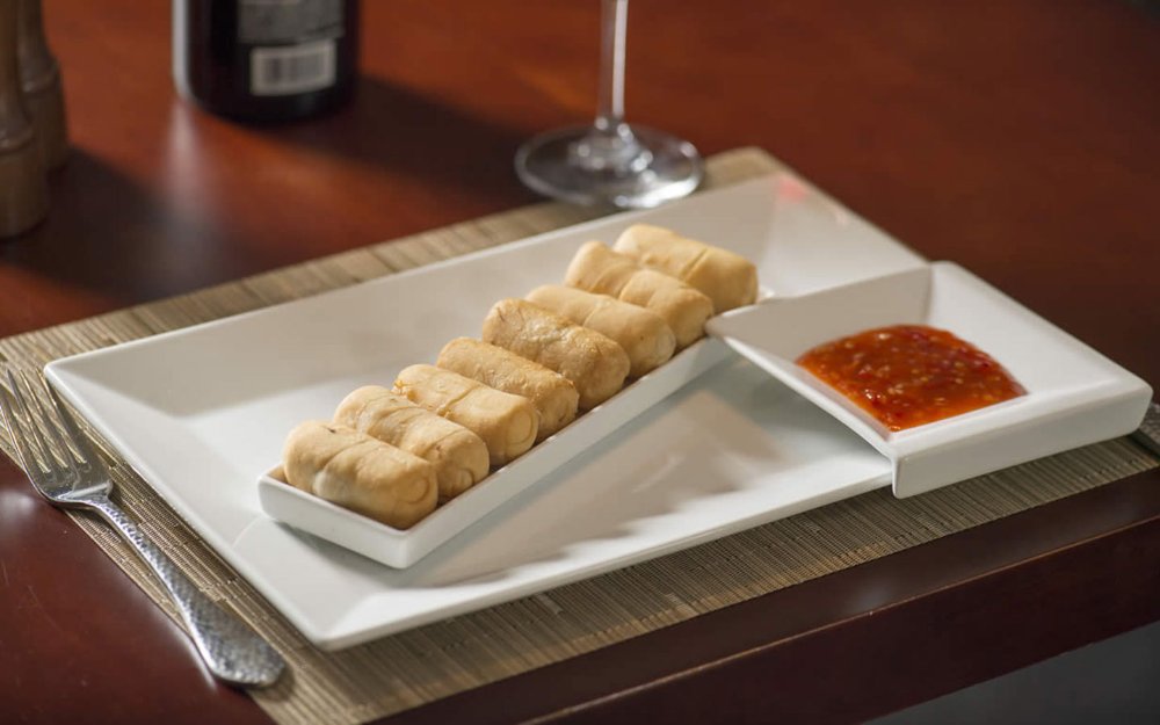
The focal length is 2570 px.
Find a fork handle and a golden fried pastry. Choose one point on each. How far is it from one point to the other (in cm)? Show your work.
Fork handle: pixel (201, 613), depth ≈ 81.4 cm
Golden fried pastry: pixel (418, 436), depth ≈ 84.8 cm
Difference across the image ≈ 8.6 cm
Depth difference = 84.8 − 81.4 = 3.4 cm
Straight-line distance = √(difference across the image² + depth difference²) = √(8.6² + 3.4²) = 9.2 cm
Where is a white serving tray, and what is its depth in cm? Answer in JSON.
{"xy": [541, 528], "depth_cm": 86.1}
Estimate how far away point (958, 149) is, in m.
1.197
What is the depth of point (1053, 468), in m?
0.918
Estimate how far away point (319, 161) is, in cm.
114.4
